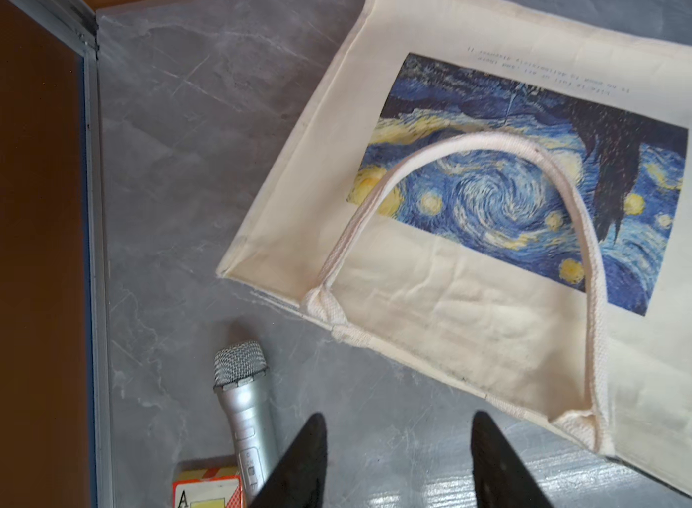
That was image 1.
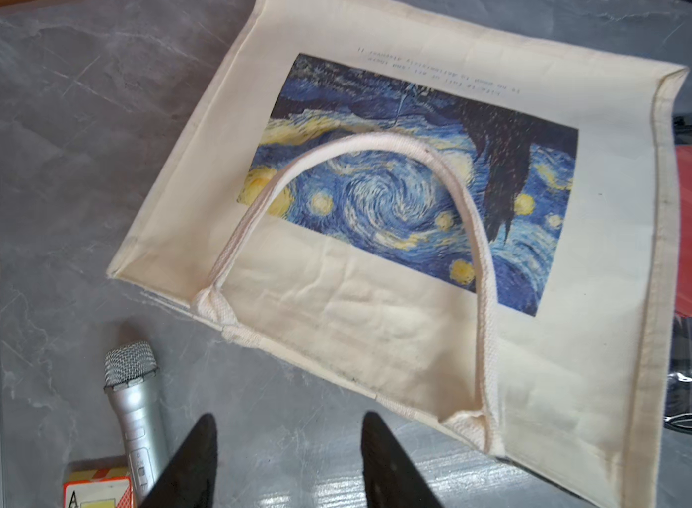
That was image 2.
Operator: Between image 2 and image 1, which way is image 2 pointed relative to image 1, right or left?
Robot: Right
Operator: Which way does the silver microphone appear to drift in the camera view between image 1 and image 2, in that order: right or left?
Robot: Left
